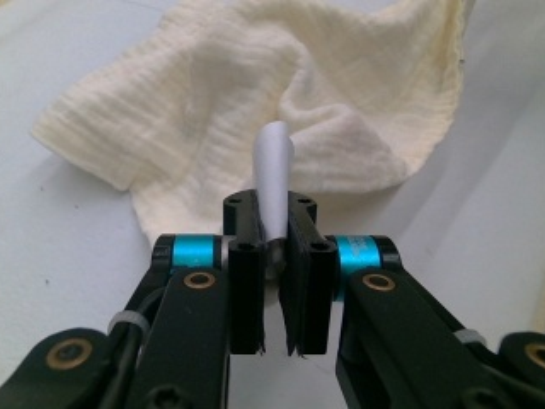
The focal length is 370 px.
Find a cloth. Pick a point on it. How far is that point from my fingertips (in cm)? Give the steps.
Where the fingertips would meet: at (261, 229), depth ≈ 11.4 cm
Cloth: at (244, 63), depth ≈ 17.8 cm
Forward = object depth − fingertip depth = 17.8 − 11.4 = 6.4 cm
Right of the fingertips ≈ -0.3 cm
Down from the fingertips ≈ -7.5 cm
Total distance = √(forward² + right² + down²) = √(6.4² + (-0.3)² + (-7.5)²) = 9.9 cm
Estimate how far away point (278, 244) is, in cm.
9.3
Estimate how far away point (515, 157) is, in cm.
19.8
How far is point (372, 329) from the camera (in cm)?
6.2
